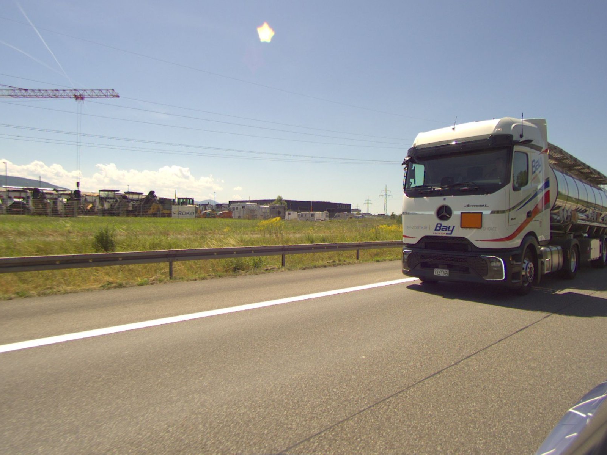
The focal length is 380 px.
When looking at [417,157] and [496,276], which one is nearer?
[496,276]

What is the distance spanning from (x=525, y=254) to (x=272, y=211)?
59911 mm

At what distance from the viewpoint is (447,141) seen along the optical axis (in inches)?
346

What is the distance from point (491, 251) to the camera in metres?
7.93

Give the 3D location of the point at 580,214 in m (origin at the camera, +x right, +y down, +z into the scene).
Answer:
(7.97, -0.36, 11.44)

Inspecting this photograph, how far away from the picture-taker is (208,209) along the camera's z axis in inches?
2530

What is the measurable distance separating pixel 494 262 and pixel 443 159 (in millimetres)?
3623

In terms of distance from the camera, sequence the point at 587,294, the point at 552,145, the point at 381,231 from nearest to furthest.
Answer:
the point at 587,294 < the point at 552,145 < the point at 381,231

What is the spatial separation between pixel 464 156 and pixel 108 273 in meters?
10.6

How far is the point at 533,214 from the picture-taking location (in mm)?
8370

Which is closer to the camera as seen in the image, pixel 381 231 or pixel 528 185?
pixel 528 185

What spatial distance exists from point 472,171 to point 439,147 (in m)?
1.76

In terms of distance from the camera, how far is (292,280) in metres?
9.72

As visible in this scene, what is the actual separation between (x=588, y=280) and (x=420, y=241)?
197 inches

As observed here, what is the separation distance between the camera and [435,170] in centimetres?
1009

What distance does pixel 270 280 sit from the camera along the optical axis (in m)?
9.61

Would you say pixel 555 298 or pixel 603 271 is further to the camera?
pixel 603 271

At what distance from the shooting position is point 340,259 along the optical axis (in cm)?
1483

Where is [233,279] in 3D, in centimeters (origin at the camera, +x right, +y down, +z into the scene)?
(-181, 130, 969)

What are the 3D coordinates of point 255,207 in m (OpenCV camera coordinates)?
(-8.18, -3.14, 62.73)

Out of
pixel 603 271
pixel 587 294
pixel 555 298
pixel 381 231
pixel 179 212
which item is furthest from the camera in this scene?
pixel 179 212

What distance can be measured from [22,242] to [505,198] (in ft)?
42.3

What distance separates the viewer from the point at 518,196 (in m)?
7.90
